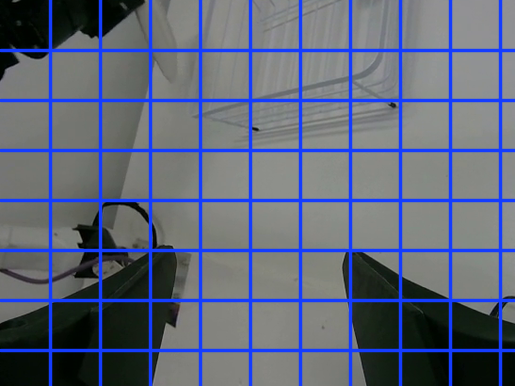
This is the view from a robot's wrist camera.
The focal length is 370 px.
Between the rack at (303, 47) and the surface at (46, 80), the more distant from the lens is the surface at (46, 80).
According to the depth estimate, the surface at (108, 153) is 975 mm from the camera.
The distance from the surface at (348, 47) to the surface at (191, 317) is 477 mm.
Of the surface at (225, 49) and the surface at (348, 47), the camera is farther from the surface at (225, 49).
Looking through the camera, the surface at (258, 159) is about 590 mm away.
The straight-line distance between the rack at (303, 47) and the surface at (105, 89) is 603 mm.
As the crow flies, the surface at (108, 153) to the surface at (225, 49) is 446 mm.
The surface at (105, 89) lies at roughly 962 mm from the camera.
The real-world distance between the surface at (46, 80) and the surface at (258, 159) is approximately 602 mm.
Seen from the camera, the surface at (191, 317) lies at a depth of 603 mm.
